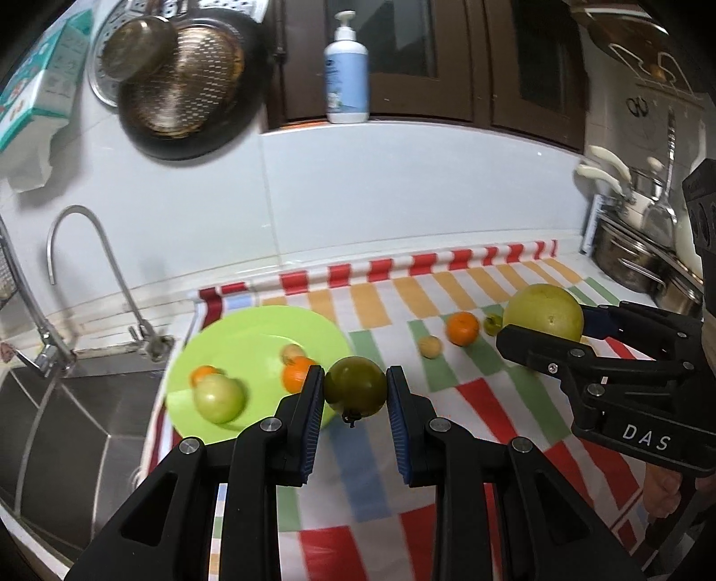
After turning this image a quarter turn clockwise, is the green tomato located at 219,398 above or below the dark green fruit located at 354,386?
above
If a portrait-mode effect kept the foreground crisp and blurred the background, which of the green tomato located at 219,398 or the dark green fruit located at 354,386 would end up blurrier?
the green tomato
To bring the dark green fruit located at 354,386 toward the smaller orange located at 463,325, should the gripper drag it leftward in the image?
no
